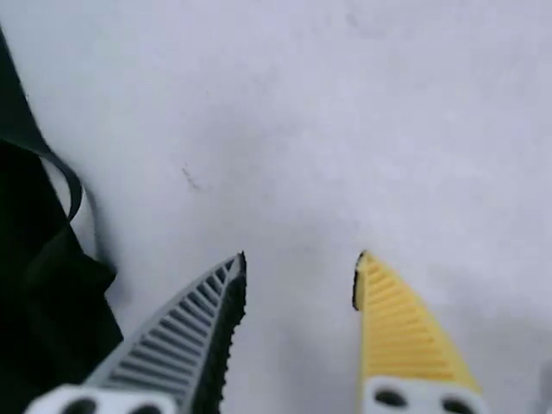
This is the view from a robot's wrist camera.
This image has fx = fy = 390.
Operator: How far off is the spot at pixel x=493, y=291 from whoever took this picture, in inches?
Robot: about 6.4 inches
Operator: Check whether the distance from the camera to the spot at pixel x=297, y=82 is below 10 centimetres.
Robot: nope
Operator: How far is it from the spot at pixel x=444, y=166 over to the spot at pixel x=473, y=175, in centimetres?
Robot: about 1.1 centimetres
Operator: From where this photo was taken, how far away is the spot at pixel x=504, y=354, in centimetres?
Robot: about 16.5 centimetres
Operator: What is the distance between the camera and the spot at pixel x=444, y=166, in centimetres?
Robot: about 16.5 centimetres
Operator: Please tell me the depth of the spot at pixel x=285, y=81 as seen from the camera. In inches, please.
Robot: about 7.8 inches
